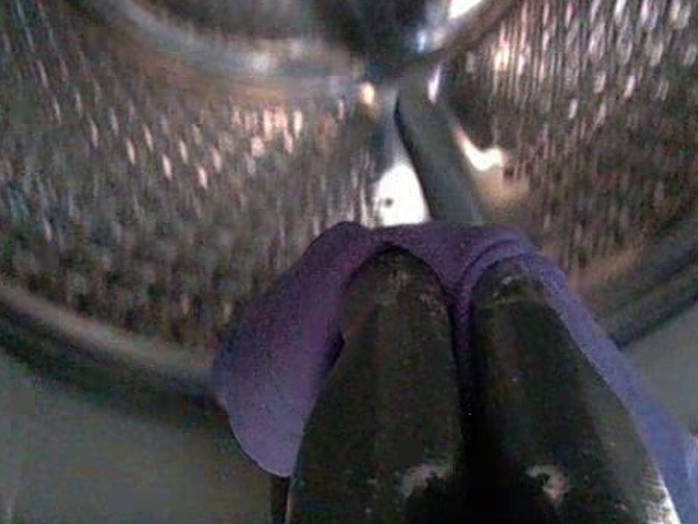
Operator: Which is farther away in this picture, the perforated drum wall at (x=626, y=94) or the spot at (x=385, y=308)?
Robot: The perforated drum wall at (x=626, y=94) is deeper.
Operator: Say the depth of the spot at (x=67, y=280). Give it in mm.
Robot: That's 318 millimetres.
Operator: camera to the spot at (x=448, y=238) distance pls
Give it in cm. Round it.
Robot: The spot at (x=448, y=238) sits about 9 centimetres away.
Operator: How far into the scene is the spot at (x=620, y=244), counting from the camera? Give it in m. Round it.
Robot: Close to 0.33 metres.
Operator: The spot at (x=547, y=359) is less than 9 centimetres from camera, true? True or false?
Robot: True
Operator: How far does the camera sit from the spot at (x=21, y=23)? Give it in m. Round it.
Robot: Depth: 0.39 metres.
